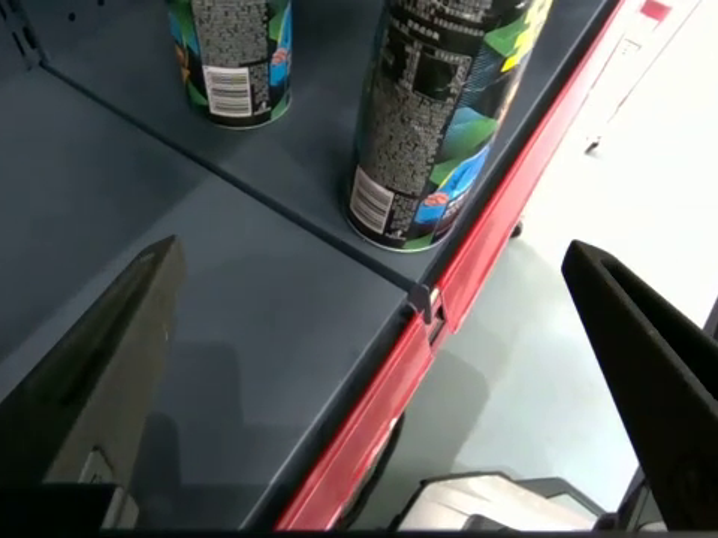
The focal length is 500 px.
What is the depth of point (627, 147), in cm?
163.9
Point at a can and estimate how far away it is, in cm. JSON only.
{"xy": [452, 44], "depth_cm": 17.5}
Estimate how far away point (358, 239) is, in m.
0.276
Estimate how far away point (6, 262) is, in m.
0.248
